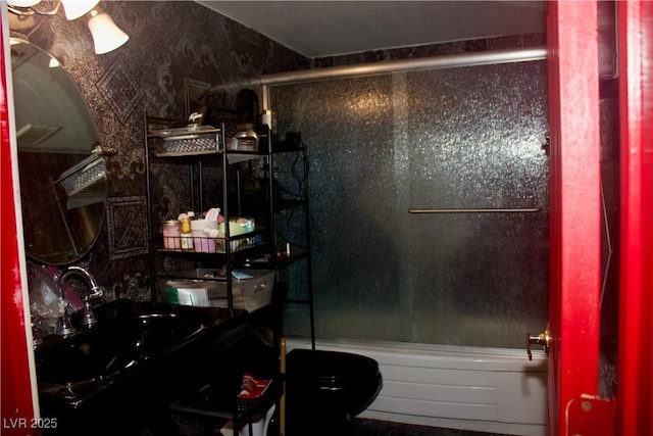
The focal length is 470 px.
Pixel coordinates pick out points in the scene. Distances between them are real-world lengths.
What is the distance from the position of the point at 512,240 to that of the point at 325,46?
1.69 meters

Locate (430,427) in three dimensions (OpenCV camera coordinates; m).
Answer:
(0.54, 1.09, 2.43)

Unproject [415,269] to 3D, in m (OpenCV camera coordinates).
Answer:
(0.49, 0.28, 2.54)

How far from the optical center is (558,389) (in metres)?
0.71

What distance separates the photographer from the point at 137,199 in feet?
5.80

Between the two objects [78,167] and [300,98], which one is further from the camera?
[300,98]

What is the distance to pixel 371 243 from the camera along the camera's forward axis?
2598mm

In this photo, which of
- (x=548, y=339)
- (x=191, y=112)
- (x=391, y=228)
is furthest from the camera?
(x=391, y=228)

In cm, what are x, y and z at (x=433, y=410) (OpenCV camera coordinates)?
(55, 100, 241)

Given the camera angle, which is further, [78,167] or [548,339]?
[78,167]

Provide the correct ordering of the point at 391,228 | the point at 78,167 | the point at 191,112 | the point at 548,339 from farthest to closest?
1. the point at 391,228
2. the point at 191,112
3. the point at 78,167
4. the point at 548,339

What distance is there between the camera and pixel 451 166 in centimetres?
242

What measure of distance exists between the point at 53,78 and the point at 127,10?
0.48 m

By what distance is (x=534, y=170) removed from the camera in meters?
2.32

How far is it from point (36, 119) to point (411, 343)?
6.68 ft

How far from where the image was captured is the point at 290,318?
9.33ft

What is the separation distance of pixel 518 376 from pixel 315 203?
1.38 m

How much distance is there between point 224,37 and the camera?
2.39 meters

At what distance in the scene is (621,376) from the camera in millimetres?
540

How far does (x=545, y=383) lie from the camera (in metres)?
2.24

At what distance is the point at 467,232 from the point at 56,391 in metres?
1.98

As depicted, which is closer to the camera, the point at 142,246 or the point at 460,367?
the point at 142,246

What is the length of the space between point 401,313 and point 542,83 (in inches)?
54.6
